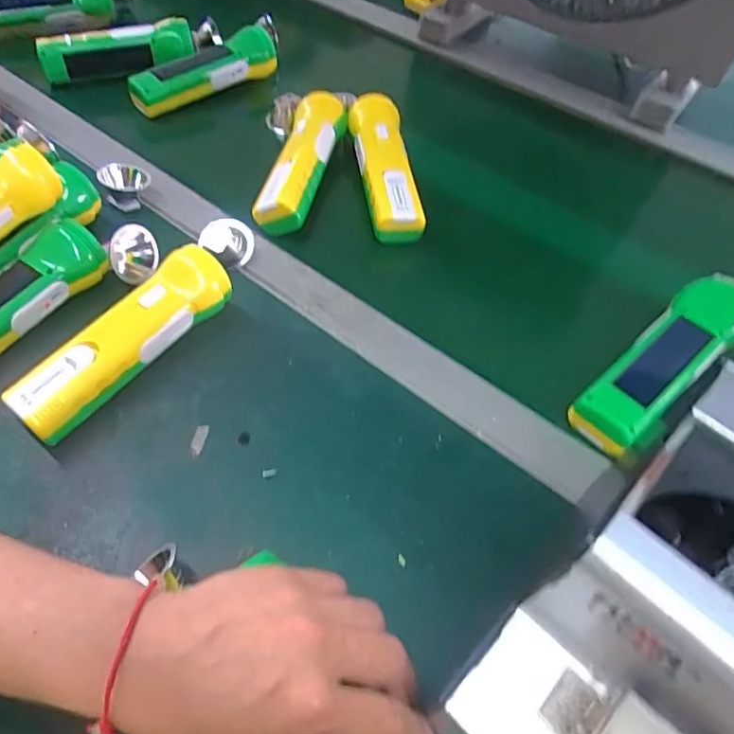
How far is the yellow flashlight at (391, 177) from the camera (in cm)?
52.6
